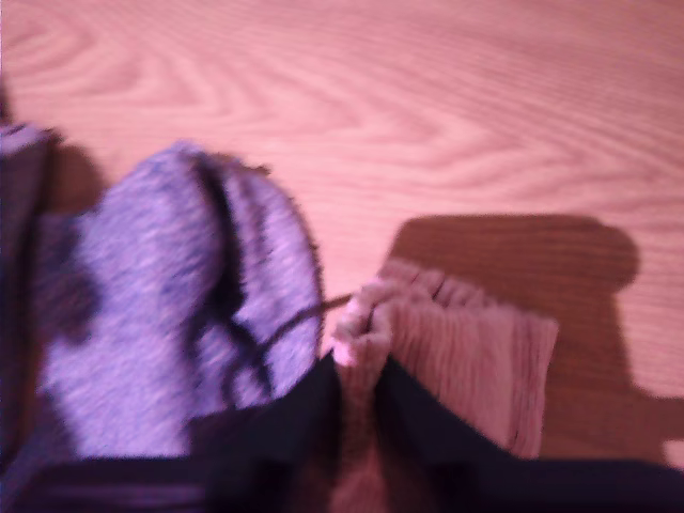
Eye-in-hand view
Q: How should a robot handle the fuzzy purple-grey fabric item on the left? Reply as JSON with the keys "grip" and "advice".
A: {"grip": "gentle pinch on a fold", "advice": "Lift it slowly and avoid snagging or stretching the soft fabric."}
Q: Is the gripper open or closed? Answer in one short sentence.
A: The gripper looks closed, with its dark fingers pinching the pale ribbed fabric.
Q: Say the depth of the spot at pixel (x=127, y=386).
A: roughly 16 centimeters
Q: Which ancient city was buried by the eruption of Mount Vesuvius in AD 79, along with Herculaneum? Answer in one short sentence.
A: The city was Pompeii.
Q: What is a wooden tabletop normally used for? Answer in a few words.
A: Putting things on or working at
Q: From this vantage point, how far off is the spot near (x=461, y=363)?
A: roughly 15 centimeters
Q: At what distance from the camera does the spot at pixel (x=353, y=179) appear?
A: roughly 21 centimeters
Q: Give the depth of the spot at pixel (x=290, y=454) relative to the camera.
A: roughly 8 centimeters
